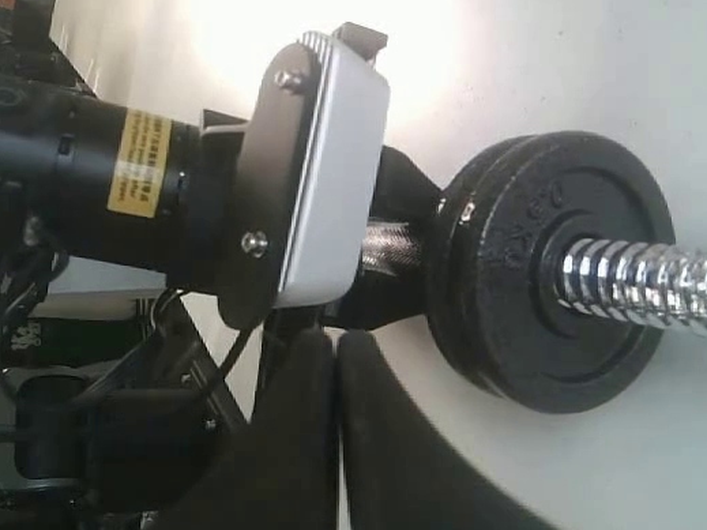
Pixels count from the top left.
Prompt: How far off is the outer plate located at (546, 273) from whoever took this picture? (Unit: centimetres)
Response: 19.3

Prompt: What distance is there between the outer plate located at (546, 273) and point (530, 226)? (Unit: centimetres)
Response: 1.4

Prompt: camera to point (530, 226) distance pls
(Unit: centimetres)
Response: 19.1

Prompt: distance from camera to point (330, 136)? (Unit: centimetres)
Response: 16.4

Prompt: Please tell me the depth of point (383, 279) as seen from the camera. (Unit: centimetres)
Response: 22.8

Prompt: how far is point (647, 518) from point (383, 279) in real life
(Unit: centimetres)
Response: 13.2

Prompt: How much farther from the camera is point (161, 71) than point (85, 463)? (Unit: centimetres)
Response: 41.0

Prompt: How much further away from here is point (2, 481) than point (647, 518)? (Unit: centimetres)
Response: 20.0

